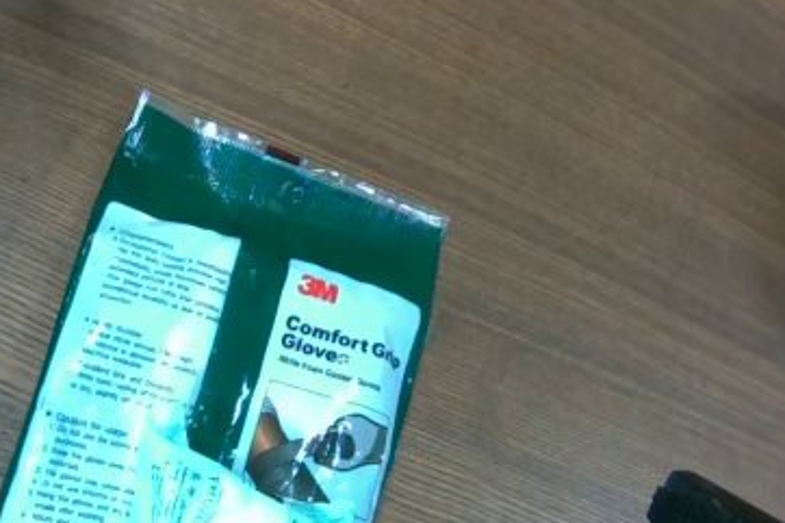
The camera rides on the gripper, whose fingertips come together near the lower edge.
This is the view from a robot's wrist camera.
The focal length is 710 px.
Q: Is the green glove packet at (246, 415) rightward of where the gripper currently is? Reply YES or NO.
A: NO
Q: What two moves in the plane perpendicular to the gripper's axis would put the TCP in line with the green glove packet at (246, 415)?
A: 0.7 in left; 3.4 in down.
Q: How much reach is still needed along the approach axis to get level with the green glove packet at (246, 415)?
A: Approximately 5.2 in.
